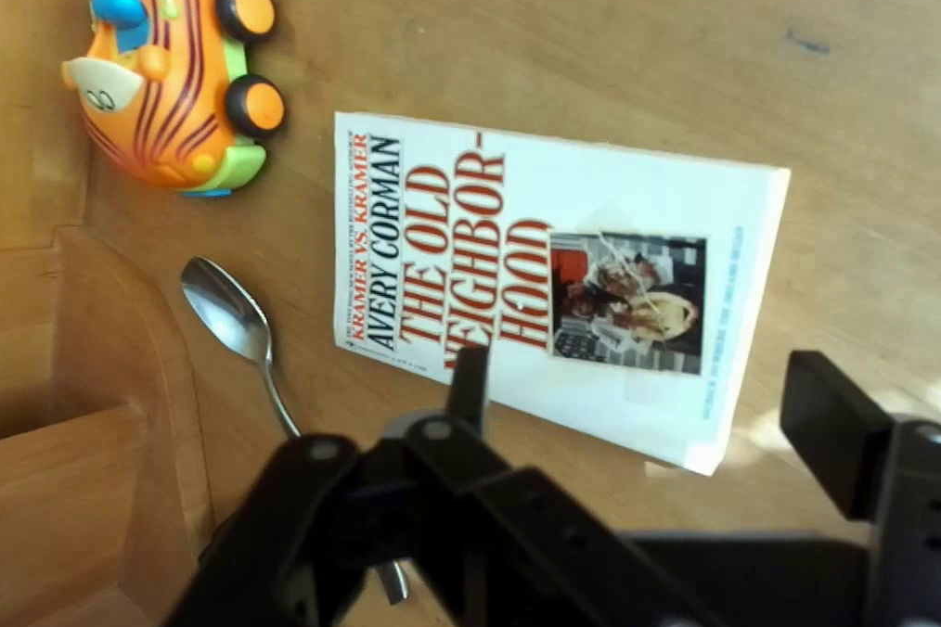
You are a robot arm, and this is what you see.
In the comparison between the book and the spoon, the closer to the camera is the book.
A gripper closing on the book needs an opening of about one hundred six millimetres.
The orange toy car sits two hundred ninety-nine millimetres from the camera.
